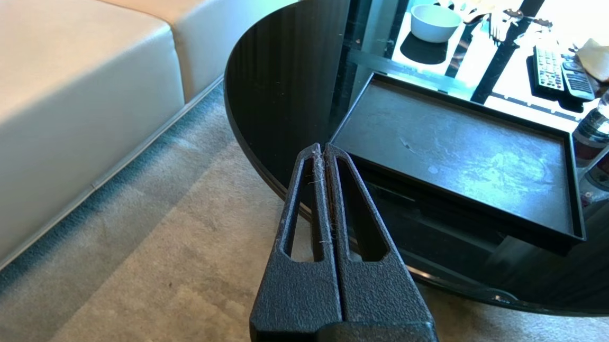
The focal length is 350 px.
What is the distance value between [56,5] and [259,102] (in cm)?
69.0

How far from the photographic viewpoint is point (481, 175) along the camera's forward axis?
0.53 metres

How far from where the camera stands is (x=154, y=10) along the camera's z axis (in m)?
0.92

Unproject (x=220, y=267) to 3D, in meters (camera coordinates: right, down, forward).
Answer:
(-0.214, 0.246, 0.864)

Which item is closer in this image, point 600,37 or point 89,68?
point 89,68

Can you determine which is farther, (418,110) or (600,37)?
(600,37)

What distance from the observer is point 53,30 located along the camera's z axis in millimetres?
771

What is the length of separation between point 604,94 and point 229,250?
0.88 m

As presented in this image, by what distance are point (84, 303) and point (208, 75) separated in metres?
0.74

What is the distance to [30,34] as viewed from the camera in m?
0.75

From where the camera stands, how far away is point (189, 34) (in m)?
0.96

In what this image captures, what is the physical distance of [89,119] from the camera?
0.74m

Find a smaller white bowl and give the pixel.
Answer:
(434, 22)

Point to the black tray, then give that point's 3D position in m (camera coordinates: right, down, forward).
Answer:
(457,148), at (0.246, -0.036, 0.567)

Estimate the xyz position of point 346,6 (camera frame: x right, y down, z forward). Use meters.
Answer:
(0.113, -0.445, 0.942)

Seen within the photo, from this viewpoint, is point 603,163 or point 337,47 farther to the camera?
point 337,47

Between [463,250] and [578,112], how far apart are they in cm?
46.0

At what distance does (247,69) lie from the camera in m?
0.68

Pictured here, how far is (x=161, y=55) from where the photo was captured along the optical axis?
2.921 ft
